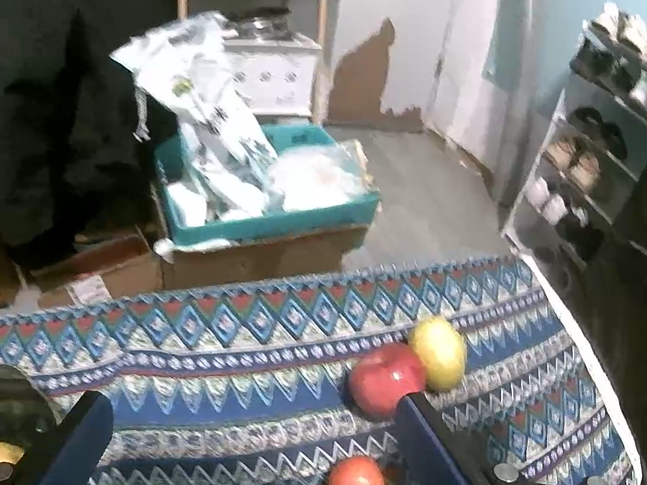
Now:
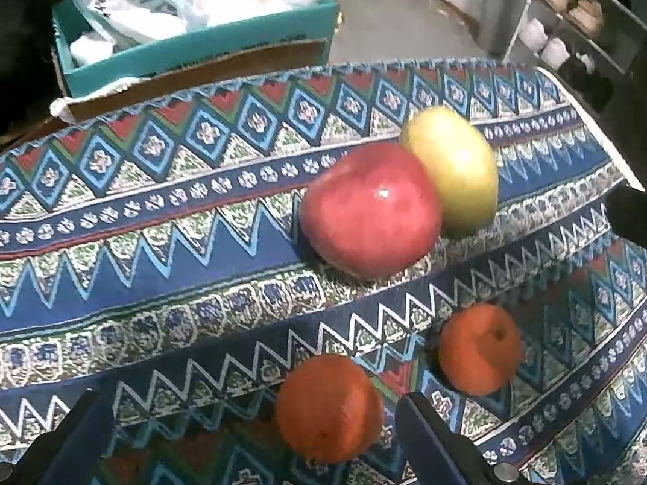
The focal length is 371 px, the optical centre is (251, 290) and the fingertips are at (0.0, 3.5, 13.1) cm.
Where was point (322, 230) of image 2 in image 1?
[362, 392]
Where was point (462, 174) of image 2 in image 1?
[441, 361]
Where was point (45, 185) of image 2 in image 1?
[187, 330]
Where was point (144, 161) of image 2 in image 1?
[254, 329]
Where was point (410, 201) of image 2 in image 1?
[409, 379]
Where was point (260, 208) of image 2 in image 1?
[322, 370]
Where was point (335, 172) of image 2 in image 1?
[372, 361]
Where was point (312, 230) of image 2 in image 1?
[356, 392]
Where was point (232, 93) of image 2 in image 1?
[311, 290]
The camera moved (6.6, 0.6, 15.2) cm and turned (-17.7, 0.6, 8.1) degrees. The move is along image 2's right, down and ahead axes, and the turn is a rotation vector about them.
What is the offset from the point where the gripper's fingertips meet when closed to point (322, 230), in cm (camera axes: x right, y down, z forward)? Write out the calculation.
In image 1: (362, 392)
Lens distortion: too large to triangulate
Estimated depth ≈ 16.3 cm
Right of the camera = (x − centre x) × depth / focal length = (322 − 251) × 16.3 / 371 = 3.1 cm
Down from the camera = (y − centre y) × depth / focal length = (230 − 290) × 16.3 / 371 = -2.6 cm
From the fingertips = (right, down, depth) − fingertips = (3.1, -2.6, 16.3) − (0.0, 3.5, 13.1) = (3.1, -6.1, 3.2) cm
Is that point where the fingertips would close? no
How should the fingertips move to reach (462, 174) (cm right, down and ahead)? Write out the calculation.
In image 1: (441, 361)
Lens distortion: too large to triangulate
Estimated depth ≈ 17.3 cm
Right of the camera ≈ 11.6 cm
Down from the camera ≈ -6.4 cm
From the fingertips = (right, down, depth) − fingertips = (11.6, -6.4, 17.3) − (0.0, 3.5, 13.1) = (11.6, -9.9, 4.2) cm
Is that point where the fingertips would close? no
